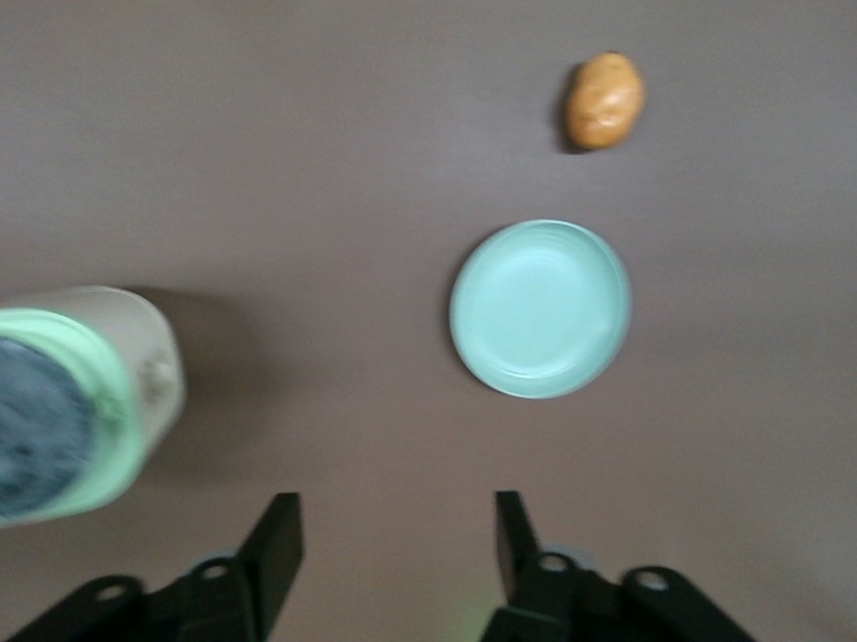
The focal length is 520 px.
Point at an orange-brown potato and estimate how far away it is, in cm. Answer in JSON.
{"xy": [608, 92], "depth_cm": 49.4}
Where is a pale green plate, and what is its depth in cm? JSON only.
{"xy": [540, 308], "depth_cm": 57.8}
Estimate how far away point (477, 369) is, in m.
0.57
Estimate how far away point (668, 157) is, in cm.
57.0
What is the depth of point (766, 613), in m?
0.74
